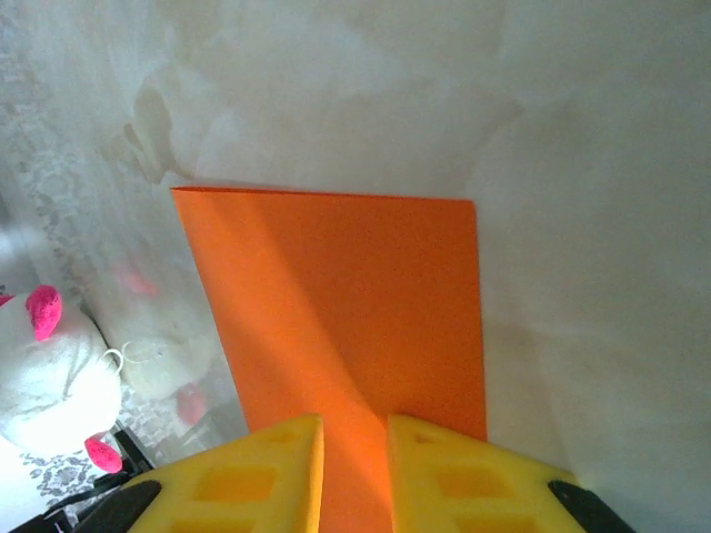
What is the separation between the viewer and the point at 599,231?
49 mm

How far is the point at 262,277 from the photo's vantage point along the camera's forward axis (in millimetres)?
108

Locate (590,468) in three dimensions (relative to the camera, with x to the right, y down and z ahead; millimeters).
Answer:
(34, 28, 62)

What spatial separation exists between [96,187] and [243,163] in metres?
0.137

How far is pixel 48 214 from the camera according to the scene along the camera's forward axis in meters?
0.325

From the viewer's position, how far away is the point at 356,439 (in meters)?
0.104

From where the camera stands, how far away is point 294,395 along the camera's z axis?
12.0cm

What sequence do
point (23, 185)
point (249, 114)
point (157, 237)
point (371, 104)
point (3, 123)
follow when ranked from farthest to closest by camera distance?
point (23, 185) > point (3, 123) > point (157, 237) > point (249, 114) > point (371, 104)

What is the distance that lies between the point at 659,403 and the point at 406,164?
4.5 cm

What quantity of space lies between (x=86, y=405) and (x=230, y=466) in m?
0.285

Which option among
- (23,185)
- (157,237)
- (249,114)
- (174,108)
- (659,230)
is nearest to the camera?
(659,230)

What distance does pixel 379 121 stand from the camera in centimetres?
6.6

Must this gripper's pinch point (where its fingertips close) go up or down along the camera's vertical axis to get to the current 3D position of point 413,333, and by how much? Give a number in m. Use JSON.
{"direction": "up", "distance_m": 0.024}

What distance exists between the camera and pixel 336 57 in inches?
2.67

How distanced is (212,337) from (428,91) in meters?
0.125

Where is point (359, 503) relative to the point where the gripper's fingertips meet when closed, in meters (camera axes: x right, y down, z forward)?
(0.000, 0.027, 0.023)

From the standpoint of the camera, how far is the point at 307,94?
7.5cm

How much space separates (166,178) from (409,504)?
116 millimetres

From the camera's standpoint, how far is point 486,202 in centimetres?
5.8

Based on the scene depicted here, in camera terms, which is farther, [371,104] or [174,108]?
[174,108]

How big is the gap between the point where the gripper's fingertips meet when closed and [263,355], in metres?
0.043

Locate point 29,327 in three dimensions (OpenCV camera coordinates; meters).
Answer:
(-0.215, 0.037, 0.284)

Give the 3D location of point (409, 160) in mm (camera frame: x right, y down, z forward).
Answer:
(8, -16, 65)

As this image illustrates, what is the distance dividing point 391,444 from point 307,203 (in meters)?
0.048

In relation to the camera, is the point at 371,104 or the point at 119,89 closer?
the point at 371,104

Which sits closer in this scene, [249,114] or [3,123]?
[249,114]

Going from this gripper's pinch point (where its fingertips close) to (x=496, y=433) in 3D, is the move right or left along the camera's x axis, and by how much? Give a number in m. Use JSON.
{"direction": "right", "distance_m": 0.023}
